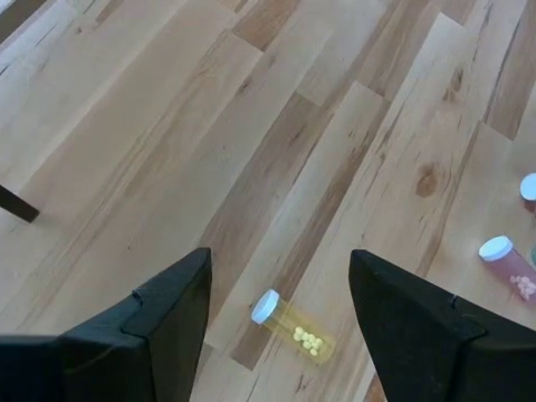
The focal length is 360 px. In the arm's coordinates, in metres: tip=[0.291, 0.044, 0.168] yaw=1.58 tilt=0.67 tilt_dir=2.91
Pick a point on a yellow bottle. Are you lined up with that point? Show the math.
Yellow bottle: at (276, 314)
Where the gripper would land if lowered straight down: (226, 296)
Offset right in the image ≈ 0.040 m
Offset up in the image ≈ -0.014 m
Image right, in the arm's axes = (cos(yaw), sin(yaw)) = (cos(1.58), sin(1.58)) = (-0.009, 1.000)
Image up, in the arm's axes = (-sin(yaw), cos(yaw)) = (-1.000, -0.009)
Move = offset right × image right + offset up × image up = 0.040 × (-0.009, 1.000) + (-0.014) × (-1.000, -0.009) = (0.014, 0.040) m
New position = tip + move = (0.291, 0.044) + (0.014, 0.040) = (0.305, 0.084) m
Distance to move = √(0.014² + 0.040²) = 0.042 m
Lined up (within 0.02 m)? 0.042 ≥ 0.02, so no
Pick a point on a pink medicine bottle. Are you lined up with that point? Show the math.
Pink medicine bottle: at (504, 260)
Where the gripper would land if lowered straight down: (226, 296)
Offset right in the image ≈ 0.247 m
Offset up in the image ≈ 0.030 m
Image right, in the arm's axes = (cos(yaw), sin(yaw)) = (cos(1.58), sin(1.58)) = (-0.009, 1.000)
Image up, in the arm's axes = (-sin(yaw), cos(yaw)) = (-1.000, -0.009)
Move = offset right × image right + offset up × image up = 0.247 × (-0.009, 1.000) + 0.030 × (-1.000, -0.009) = (-0.032, 0.247) m
New position = tip + move = (0.291, 0.044) + (-0.032, 0.247) = (0.259, 0.291) m
Distance to move = √((-0.032)² + 0.247²) = 0.249 m
Lined up (within 0.02 m)? 0.249 ≥ 0.02, so no
